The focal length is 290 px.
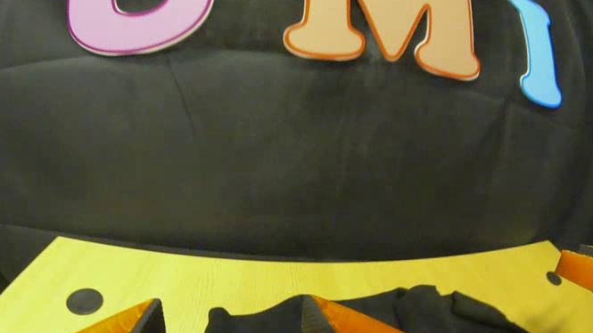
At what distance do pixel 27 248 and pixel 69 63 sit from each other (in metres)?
0.427

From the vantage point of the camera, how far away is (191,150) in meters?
0.372

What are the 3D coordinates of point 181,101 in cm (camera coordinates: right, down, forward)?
(-15.3, -10.3, 35.4)

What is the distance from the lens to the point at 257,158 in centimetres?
38.9

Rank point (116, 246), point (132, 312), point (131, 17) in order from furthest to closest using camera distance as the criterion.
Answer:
point (116, 246)
point (131, 17)
point (132, 312)

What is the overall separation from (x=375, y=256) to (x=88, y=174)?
1.683ft

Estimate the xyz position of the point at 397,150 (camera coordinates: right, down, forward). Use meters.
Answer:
(0.159, -0.030, 0.422)

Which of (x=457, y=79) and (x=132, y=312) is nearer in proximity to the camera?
(x=132, y=312)

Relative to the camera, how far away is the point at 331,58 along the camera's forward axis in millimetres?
362

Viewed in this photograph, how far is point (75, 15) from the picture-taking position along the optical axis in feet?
0.913

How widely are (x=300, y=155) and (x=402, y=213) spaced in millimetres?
216

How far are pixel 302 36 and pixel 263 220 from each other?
307 mm

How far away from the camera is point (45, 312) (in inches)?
7.14

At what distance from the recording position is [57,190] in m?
0.342

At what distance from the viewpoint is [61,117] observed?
0.319 metres

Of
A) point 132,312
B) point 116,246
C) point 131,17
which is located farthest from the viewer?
point 116,246

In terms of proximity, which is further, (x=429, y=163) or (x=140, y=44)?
(x=429, y=163)

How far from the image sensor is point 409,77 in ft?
1.289

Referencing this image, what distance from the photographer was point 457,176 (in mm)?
457

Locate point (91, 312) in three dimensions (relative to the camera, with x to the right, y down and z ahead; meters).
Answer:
(-0.223, 0.190, 0.215)

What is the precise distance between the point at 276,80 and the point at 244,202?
0.664 ft

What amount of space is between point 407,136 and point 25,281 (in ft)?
1.988

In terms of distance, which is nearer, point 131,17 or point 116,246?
point 131,17
